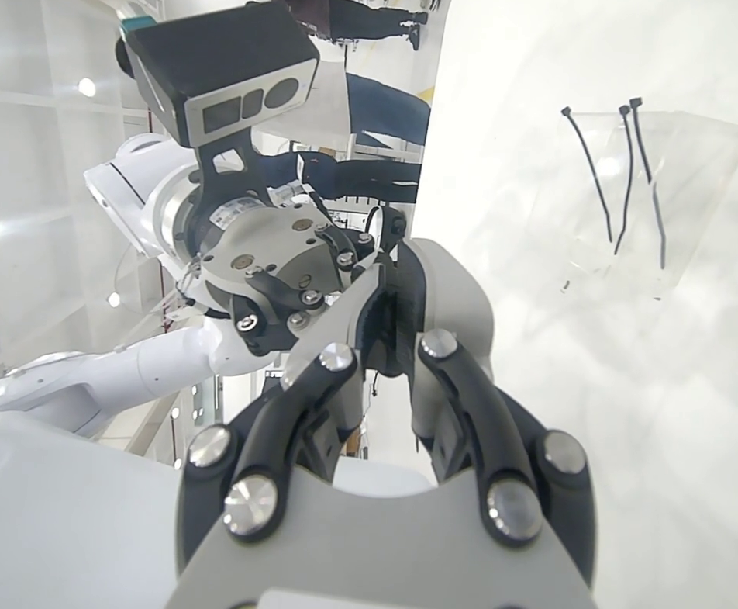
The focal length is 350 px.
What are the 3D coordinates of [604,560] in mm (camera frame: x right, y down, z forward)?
(154, 163, 239)

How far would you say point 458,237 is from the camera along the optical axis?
19.03 inches

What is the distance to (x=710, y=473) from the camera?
177mm

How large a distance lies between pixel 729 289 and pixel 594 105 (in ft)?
0.548

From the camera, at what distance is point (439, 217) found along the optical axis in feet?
1.826

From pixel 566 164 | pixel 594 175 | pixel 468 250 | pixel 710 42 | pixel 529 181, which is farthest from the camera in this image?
pixel 468 250

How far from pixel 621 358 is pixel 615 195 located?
0.112 meters

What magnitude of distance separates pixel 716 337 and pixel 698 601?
132 millimetres

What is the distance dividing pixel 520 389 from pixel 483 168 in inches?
10.52

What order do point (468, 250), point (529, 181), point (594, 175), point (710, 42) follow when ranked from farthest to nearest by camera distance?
point (468, 250) > point (529, 181) > point (594, 175) > point (710, 42)

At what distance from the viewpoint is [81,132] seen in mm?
6129

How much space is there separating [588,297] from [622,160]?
0.100m

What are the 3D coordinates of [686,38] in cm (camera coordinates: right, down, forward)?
(18.9, -15.8, 17.7)

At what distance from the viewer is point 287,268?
0.563 feet

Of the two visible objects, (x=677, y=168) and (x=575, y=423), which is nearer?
(x=677, y=168)

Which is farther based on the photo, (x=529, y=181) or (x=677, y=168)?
(x=529, y=181)

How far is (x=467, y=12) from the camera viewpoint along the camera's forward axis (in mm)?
476

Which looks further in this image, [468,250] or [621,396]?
[468,250]

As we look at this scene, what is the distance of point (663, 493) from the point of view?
201 mm

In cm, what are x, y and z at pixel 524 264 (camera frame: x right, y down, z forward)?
(15.5, -4.2, 33.1)

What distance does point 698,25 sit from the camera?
17.0 centimetres

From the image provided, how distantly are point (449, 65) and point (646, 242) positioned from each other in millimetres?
498

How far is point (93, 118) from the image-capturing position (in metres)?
6.233
